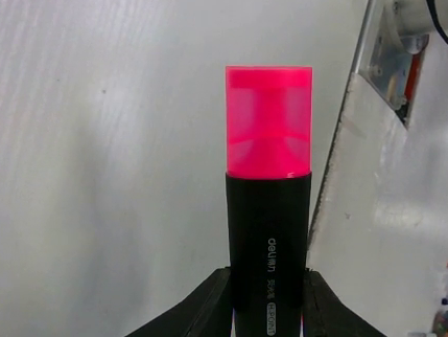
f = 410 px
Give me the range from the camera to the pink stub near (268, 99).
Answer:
Its depth is about 114 mm.
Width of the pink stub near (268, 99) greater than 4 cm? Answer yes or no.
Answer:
no
